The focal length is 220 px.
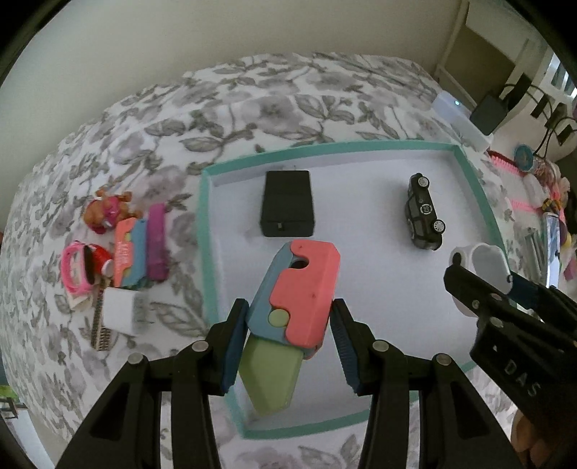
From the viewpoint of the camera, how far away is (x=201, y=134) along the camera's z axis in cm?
23.2

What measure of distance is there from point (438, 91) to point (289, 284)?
17.84 inches

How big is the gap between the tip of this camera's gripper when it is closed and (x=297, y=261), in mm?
30

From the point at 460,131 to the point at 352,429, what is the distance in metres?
0.42

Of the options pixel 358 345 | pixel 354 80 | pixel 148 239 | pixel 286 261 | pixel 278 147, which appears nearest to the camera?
pixel 358 345

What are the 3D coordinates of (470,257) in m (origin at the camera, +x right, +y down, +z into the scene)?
(0.114, 0.006, 0.104)

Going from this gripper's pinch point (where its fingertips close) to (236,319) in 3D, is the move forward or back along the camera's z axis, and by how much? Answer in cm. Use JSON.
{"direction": "back", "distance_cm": 3.4}

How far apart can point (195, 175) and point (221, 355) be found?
19.8 centimetres

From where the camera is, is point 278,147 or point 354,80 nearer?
point 278,147

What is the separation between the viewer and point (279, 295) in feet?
0.35

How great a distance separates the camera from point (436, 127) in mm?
232

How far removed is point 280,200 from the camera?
0.17 metres

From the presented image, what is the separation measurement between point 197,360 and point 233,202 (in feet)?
0.52

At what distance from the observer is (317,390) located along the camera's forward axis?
0.502ft

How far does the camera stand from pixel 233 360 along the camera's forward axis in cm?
8.1

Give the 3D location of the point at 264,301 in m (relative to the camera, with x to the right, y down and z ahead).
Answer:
(-0.012, 0.027, 0.107)

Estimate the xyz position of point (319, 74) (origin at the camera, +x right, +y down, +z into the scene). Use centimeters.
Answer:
(4.9, -26.9, 26.4)

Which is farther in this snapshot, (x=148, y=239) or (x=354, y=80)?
(x=354, y=80)

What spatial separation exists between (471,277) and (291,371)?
0.362 feet

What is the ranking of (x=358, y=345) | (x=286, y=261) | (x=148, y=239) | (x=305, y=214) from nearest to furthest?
(x=358, y=345) → (x=286, y=261) → (x=305, y=214) → (x=148, y=239)

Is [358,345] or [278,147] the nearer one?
[358,345]

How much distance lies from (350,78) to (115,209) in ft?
1.20

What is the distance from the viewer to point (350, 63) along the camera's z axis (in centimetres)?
27.8

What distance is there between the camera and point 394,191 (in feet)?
0.66

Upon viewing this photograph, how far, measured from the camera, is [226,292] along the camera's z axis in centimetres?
17.8

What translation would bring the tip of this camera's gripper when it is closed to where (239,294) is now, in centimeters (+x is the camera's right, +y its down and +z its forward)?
(-4.0, 0.3, 4.7)

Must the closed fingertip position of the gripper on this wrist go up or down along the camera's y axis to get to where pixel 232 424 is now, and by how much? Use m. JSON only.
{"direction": "down", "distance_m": 0.121}
